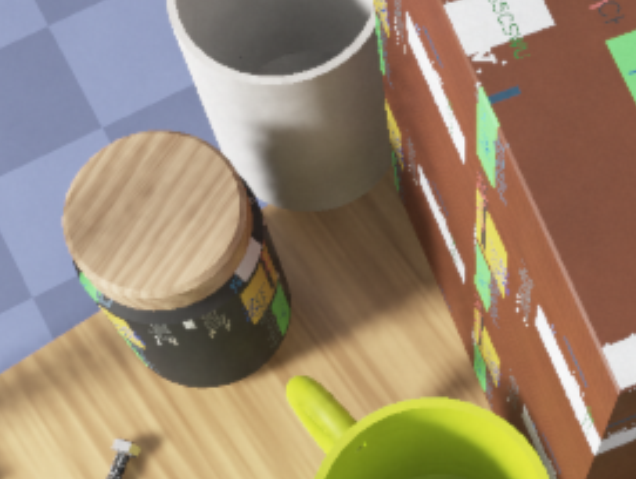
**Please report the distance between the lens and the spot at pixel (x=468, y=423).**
Roughly 16.1 in from the viewpoint.

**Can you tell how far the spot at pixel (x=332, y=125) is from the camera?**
18.8 in from the camera.

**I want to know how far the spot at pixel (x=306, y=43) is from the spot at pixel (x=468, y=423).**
That's roughly 8.3 in.

